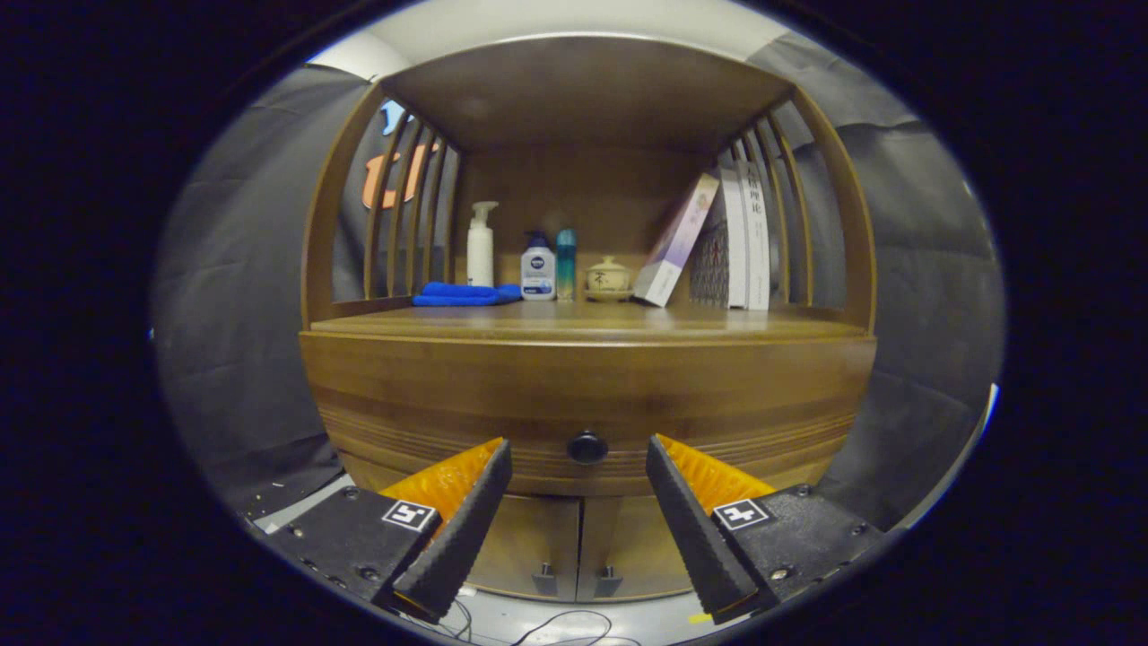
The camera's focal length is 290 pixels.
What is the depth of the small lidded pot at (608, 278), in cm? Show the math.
True size ≈ 7.3 cm
Opposite edges: (585, 278), (631, 280)
Size in pixels = √((631 − 585)² + (280 − 278)²) = 46 px
Depth = focal length × true size ÷ size in pixels = 290 × 7.3 ÷ 46 = 46.0 cm
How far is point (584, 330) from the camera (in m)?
0.19
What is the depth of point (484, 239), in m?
0.44
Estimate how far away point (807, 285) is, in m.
0.26
